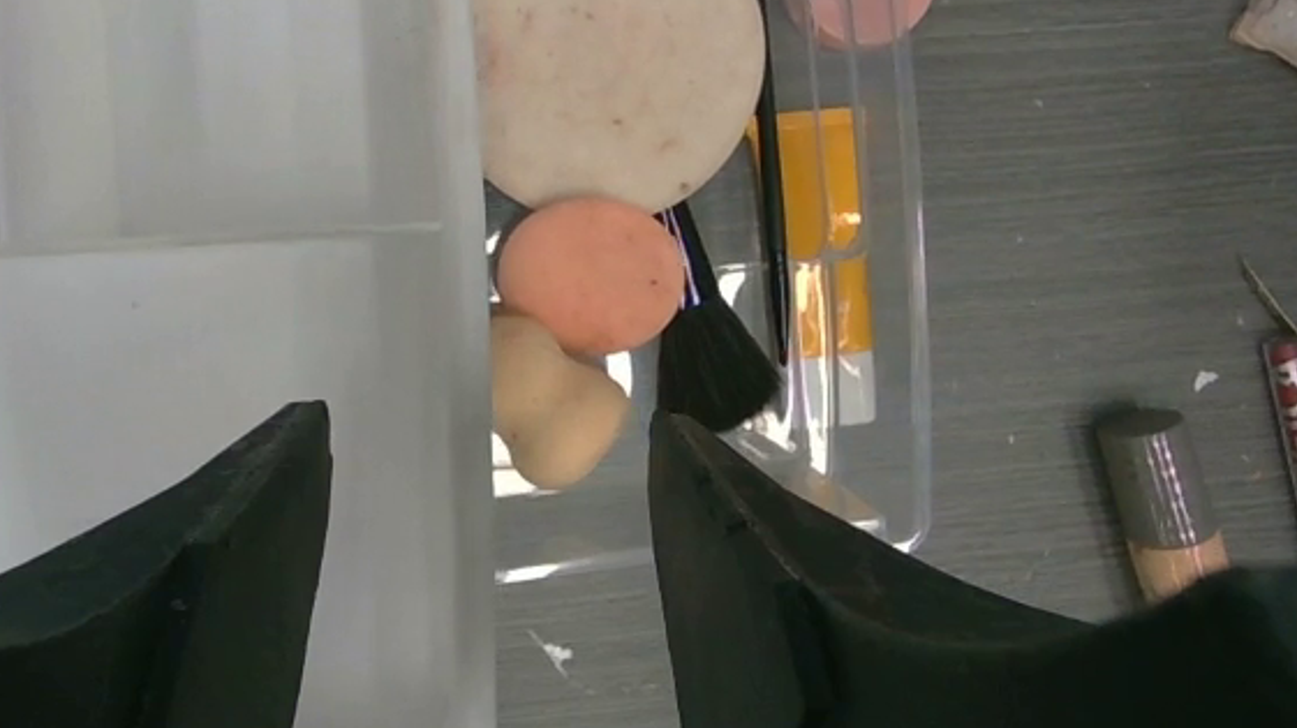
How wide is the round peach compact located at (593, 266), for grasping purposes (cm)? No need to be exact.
5cm
